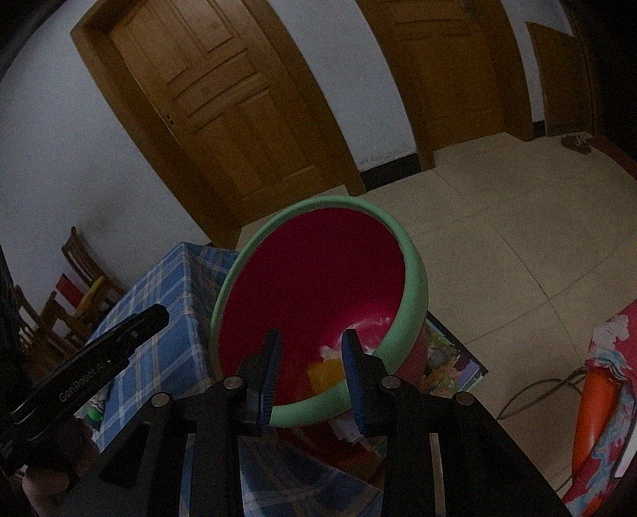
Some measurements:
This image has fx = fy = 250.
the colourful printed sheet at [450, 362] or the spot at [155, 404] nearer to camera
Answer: the spot at [155, 404]
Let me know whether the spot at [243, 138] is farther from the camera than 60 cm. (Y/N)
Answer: Y
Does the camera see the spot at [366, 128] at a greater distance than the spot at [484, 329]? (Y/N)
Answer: Y
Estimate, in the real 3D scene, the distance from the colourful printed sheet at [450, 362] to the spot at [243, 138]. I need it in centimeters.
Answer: about 143.8 cm
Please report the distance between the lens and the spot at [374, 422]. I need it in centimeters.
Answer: about 6.4 cm
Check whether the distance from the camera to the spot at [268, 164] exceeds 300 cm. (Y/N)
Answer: N
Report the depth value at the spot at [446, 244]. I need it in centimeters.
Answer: about 82.9 cm
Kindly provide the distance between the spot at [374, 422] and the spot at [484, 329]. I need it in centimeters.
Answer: about 69.9 cm
